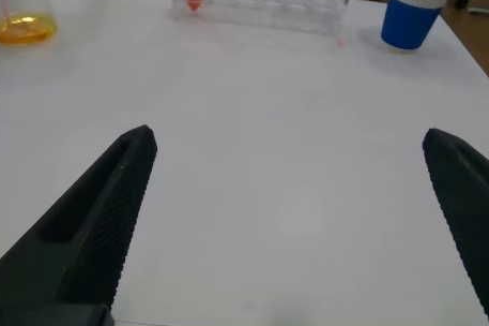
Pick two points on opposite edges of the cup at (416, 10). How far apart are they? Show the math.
Physical span: about 6.3 cm
Endpoints: (388, 4), (437, 15)
Span in the image = sqrt((437 - 388)^2 + (15 - 4)^2) = 50 px
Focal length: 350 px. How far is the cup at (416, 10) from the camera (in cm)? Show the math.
Distance = focal length * physical span / span in the image = 350 * 6.3 / 50 = 44.1 cm
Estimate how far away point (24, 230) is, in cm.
24.3
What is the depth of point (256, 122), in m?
0.352
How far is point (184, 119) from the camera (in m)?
0.345
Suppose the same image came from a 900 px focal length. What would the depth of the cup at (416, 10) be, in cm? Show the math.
Distance = focal length * physical span / span in the image = 900 * 6.3 / 50 = 113.4 cm
